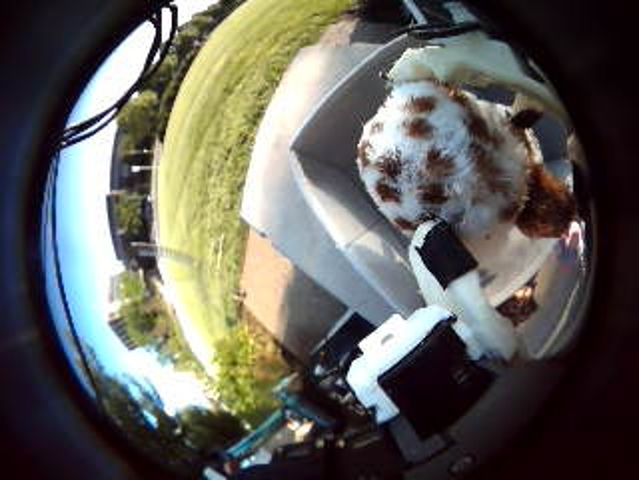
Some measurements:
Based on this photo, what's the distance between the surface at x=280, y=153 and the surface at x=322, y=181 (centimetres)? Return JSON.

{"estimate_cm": 24.7}

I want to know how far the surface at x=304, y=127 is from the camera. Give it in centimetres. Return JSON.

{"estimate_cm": 12.7}

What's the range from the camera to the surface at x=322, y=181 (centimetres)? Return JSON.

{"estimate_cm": 17.1}

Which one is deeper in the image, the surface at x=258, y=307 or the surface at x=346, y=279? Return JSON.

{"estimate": "surface at x=258, y=307"}

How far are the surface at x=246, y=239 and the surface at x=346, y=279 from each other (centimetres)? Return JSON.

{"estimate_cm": 135.8}

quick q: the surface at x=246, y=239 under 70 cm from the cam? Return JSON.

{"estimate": false}

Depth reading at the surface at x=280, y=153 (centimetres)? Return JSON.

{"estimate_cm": 34.5}

